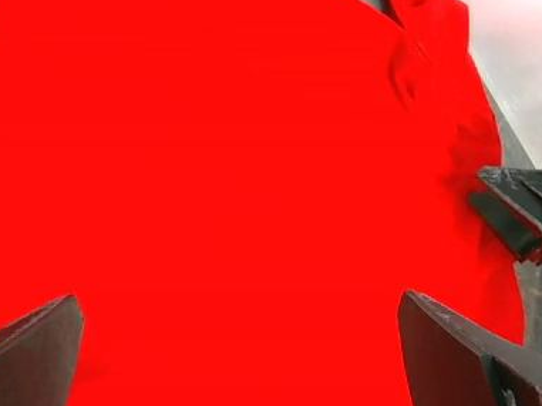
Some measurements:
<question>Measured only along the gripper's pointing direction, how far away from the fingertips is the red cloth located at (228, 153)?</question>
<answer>~18.4 cm</answer>
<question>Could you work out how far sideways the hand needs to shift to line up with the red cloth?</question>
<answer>Left: 0.8 cm</answer>
